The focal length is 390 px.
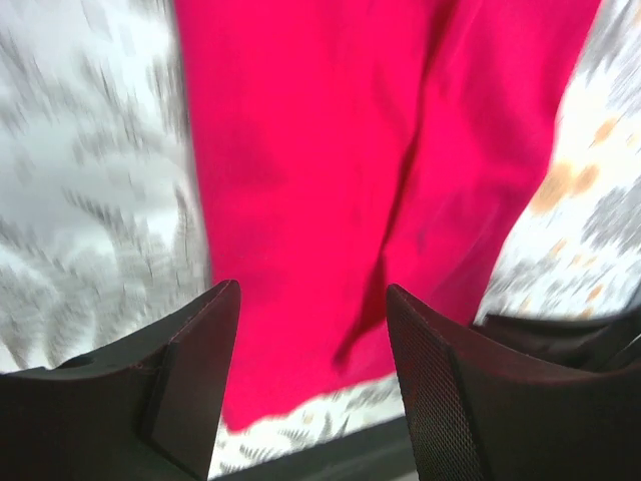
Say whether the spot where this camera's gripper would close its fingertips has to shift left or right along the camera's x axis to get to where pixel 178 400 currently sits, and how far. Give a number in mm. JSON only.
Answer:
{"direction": "left", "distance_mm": 28}

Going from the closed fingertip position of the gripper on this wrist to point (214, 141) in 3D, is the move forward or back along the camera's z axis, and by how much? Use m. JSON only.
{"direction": "forward", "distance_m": 0.020}

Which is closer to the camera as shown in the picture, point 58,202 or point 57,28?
point 57,28

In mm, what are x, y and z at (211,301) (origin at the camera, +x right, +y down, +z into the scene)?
(-31, 17, 119)

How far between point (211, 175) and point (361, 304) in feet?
0.449

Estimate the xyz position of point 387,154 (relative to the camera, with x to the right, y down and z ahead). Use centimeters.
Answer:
(4.0, -4.8, 21.3)

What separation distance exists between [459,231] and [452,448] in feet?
0.708

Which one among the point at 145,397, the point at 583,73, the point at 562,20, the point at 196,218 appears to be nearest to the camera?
the point at 145,397

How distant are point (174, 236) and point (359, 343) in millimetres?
150

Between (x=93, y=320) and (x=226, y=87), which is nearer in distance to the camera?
(x=226, y=87)

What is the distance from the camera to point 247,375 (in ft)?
0.824

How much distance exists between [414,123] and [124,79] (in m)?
0.141

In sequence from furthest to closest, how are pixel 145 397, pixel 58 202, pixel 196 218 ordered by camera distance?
pixel 196 218, pixel 58 202, pixel 145 397

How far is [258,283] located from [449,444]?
15.2 centimetres

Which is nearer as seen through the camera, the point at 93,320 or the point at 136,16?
the point at 136,16

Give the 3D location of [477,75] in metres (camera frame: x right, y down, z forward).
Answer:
(0.090, -0.092, 0.213)

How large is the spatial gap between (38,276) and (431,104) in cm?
20.7

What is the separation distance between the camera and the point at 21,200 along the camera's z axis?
0.153 m

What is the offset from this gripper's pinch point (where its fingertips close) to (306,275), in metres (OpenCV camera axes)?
(-0.002, 0.000, 0.081)

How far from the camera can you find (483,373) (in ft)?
0.216

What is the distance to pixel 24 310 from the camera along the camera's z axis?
174 mm

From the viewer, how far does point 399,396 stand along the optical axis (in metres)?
0.359

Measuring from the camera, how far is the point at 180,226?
0.187m

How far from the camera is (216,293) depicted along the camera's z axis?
0.128 m

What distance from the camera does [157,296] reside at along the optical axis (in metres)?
0.200

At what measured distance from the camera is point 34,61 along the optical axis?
0.134m

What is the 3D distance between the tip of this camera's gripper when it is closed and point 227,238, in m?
0.064
